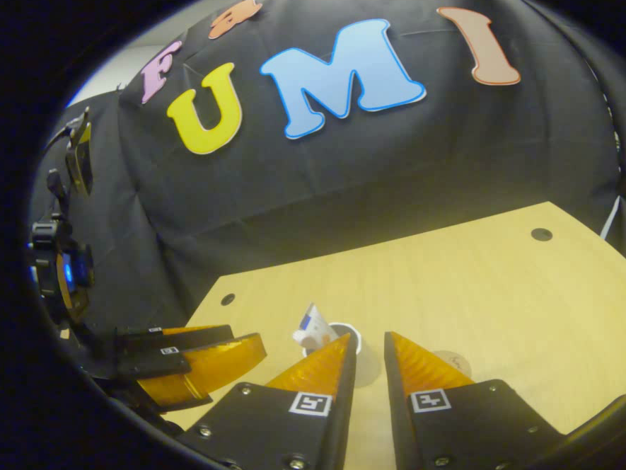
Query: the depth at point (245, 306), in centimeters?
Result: 55.6 centimeters
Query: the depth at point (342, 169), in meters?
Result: 0.514 meters
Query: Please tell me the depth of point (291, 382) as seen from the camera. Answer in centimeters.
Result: 8.6 centimeters
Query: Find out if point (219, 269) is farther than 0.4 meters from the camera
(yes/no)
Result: yes
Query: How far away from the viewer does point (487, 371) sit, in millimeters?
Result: 165 millimeters
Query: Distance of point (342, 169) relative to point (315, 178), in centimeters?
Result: 7.0 centimeters
